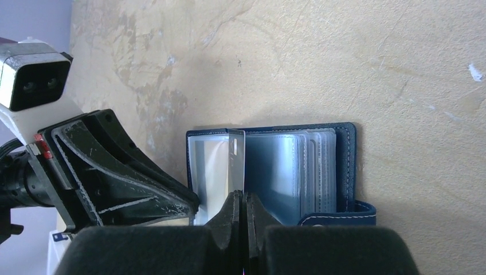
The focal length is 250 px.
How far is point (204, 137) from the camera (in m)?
0.213
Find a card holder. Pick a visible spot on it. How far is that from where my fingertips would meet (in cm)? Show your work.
Where the fingertips would meet: at (243, 201), depth ~ 14.6 cm
Card holder: at (360, 216), depth ~ 11.7 cm
Ahead = object depth - fingertip depth = 11.7 - 14.6 = -2.9 cm
Right of the fingertips ~ 5.6 cm
Down from the fingertips ~ 0.0 cm
Straight-line distance = sqrt(ahead**2 + right**2 + down**2) = sqrt((-2.9)**2 + 5.6**2 + 0.0**2) = 6.3 cm
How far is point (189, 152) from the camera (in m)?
0.233
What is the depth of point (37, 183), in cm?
21.2
